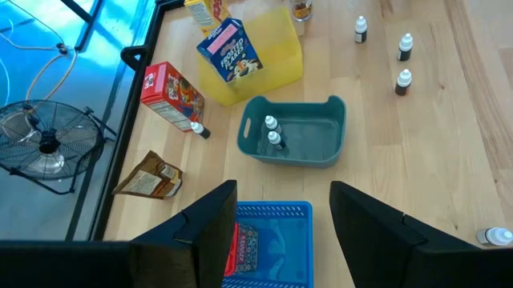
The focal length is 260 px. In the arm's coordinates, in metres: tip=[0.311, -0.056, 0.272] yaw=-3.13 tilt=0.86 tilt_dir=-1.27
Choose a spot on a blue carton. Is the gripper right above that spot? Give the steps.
Blue carton: at (227, 49)
Spot straight below the gripper: (331, 249)
Offset right in the image ≈ -0.116 m
Offset up in the image ≈ 0.285 m
Image right, in the arm's axes = (cos(yaw), sin(yaw)) = (cos(-3.13), sin(-3.13)) = (-1.000, -0.012)
Image up, in the arm's axes = (-sin(yaw), cos(yaw)) = (0.012, -1.000)
Move = offset right * image right + offset up * image up = -0.116 * (-1.000, -0.012) + 0.285 * (0.012, -1.000) = (0.119, -0.284) m
New position = tip + move = (0.311, -0.056) + (0.119, -0.284) = (0.430, -0.340) m
Distance to move = sqrt(0.119^2 + (-0.284)^2) = 0.308 m
Lined up (within 0.02 m)? 0.308 >= 0.02, so no
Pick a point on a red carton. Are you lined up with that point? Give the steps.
Red carton: at (170, 95)
Spot straight below the gripper: (331, 249)
Offset right in the image ≈ -0.221 m
Offset up in the image ≈ 0.232 m
Image right, in the arm's axes = (cos(yaw), sin(yaw)) = (cos(-3.13), sin(-3.13)) = (-1.000, -0.012)
Image up, in the arm's axes = (-sin(yaw), cos(yaw)) = (0.012, -1.000)
Move = offset right * image right + offset up * image up = -0.221 * (-1.000, -0.012) + 0.232 * (0.012, -1.000) = (0.224, -0.229) m
New position = tip + move = (0.311, -0.056) + (0.224, -0.229) = (0.535, -0.285) m
Distance to move = sqrt(0.224^2 + (-0.229)^2) = 0.320 m
Lined up (within 0.02 m)? 0.320 >= 0.02, so no
